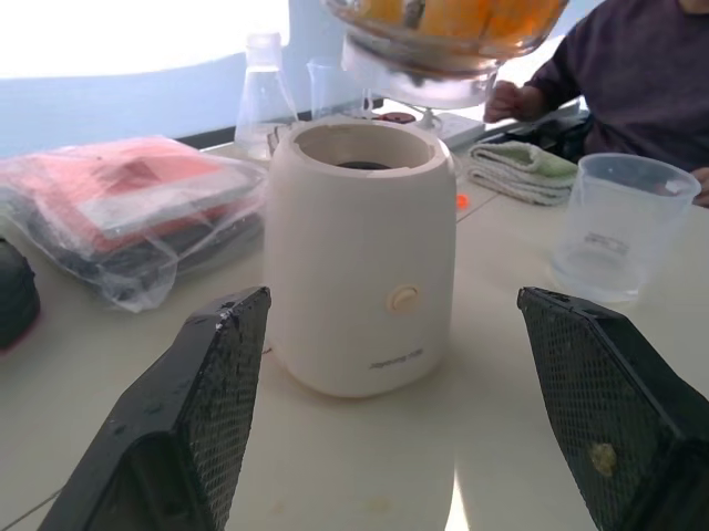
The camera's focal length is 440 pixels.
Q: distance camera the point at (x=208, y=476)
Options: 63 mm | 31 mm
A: 63 mm
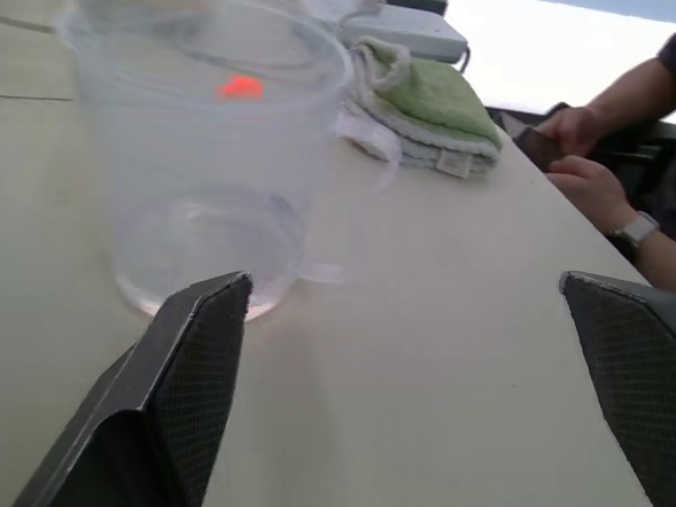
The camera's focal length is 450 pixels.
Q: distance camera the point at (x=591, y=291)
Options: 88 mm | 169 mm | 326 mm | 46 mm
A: 88 mm
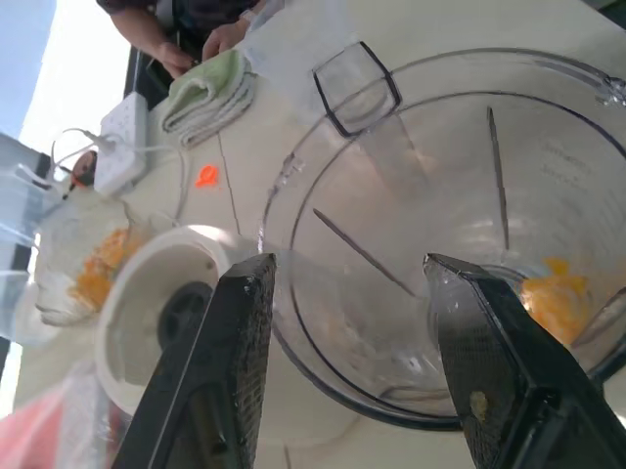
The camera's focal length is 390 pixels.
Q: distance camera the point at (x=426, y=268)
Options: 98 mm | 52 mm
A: 98 mm
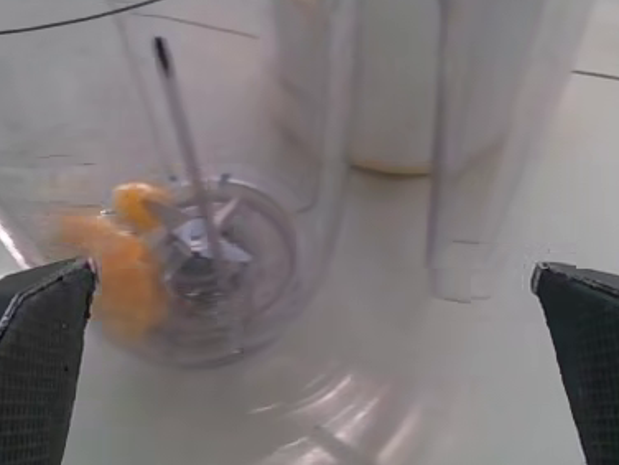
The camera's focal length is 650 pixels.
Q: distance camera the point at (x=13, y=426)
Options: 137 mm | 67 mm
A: 67 mm
